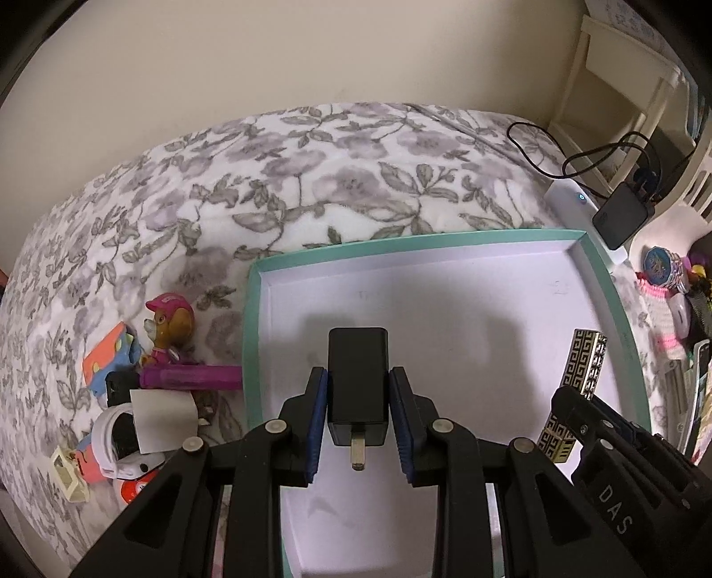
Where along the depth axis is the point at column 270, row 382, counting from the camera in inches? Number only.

6.4

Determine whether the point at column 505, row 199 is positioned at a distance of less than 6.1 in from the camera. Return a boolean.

false

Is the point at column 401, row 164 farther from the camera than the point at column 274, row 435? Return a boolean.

true

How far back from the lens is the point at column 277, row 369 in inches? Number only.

6.6

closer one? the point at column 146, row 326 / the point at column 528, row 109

point at column 146, row 326

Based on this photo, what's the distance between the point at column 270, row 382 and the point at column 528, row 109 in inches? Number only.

23.2

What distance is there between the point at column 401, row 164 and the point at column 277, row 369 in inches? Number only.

8.8

